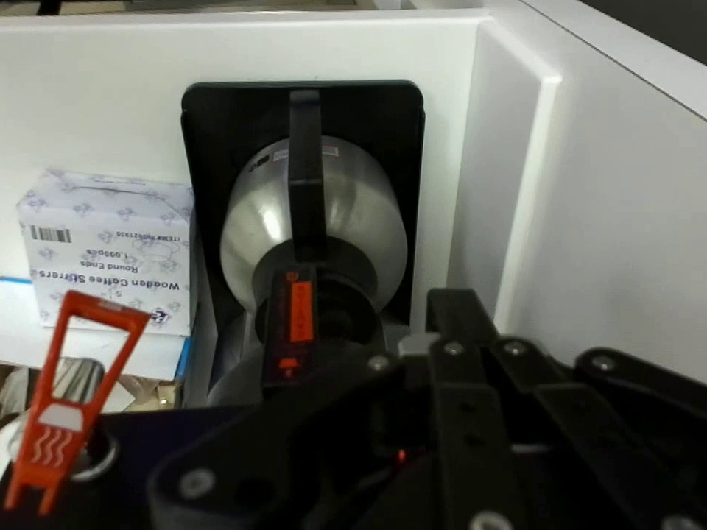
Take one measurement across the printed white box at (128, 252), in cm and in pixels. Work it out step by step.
Actual size ≈ 14.5 cm
Endpoints: (26, 246), (190, 257)
Size in the image = sqrt((190 - 26)^2 + (257 - 246)^2) = 164 px
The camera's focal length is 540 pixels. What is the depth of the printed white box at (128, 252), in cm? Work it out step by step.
Distance = focal length * actual size / size in the image = 540 * 14.5 / 164 = 47.7 cm
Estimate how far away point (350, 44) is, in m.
0.47
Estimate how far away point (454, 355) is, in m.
0.12
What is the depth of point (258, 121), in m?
0.49
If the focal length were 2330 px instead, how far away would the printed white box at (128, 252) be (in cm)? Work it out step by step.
Distance = focal length * actual size / size in the image = 2330 * 14.5 / 164 = 206.0 cm
